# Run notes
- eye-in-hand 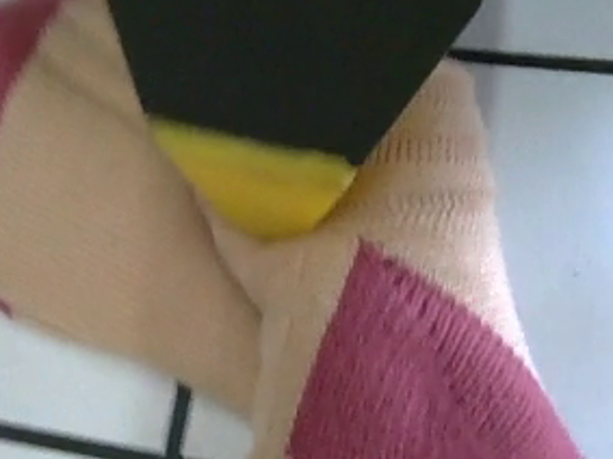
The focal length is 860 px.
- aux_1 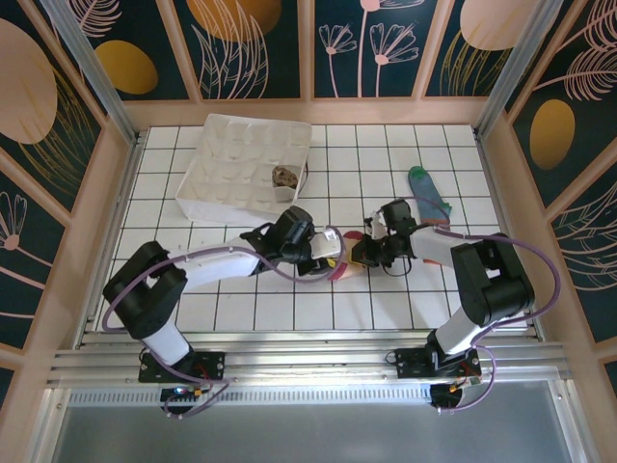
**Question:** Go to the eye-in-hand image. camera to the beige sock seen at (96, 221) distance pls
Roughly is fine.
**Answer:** 19 cm

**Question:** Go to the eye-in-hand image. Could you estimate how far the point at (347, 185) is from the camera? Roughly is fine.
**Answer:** 14 cm

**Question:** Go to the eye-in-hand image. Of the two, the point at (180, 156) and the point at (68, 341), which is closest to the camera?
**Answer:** the point at (180, 156)

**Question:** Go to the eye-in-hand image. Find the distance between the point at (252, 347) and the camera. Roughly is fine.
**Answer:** 18 cm

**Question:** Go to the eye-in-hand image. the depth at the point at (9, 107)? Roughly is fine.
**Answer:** 19 cm

